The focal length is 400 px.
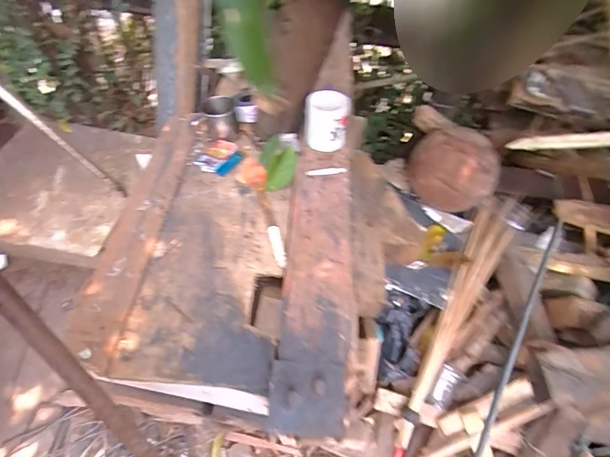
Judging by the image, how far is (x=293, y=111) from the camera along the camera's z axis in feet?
2.892

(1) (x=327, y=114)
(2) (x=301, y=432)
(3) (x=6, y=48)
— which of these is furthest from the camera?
(3) (x=6, y=48)

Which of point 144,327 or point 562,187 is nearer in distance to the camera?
point 144,327

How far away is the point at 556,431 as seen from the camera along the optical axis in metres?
0.897

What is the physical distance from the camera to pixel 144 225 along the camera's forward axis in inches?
29.19

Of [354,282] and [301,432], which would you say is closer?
[301,432]

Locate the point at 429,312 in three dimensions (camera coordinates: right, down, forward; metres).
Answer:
(0.322, 0.218, 1.041)

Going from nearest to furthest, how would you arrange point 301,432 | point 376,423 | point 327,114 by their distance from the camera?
point 301,432, point 327,114, point 376,423

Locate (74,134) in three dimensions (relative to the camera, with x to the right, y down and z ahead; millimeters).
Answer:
(-987, -403, 1716)

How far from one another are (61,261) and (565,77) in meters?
1.672

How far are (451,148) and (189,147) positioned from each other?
0.636m

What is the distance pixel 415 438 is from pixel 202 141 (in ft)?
2.947

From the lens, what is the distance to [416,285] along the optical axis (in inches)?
39.91

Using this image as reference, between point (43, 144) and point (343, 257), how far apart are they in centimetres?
147.4

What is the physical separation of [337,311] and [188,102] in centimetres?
105.3

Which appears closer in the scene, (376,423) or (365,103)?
(376,423)

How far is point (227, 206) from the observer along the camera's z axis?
81.0cm

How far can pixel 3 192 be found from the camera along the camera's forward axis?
1468 millimetres

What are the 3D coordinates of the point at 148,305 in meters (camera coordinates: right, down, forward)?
(-0.257, 0.126, 0.659)

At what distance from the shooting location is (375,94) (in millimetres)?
1489

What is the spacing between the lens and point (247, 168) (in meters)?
0.871

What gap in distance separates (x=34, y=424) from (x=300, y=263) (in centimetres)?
110.5

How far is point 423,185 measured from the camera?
3.554 feet
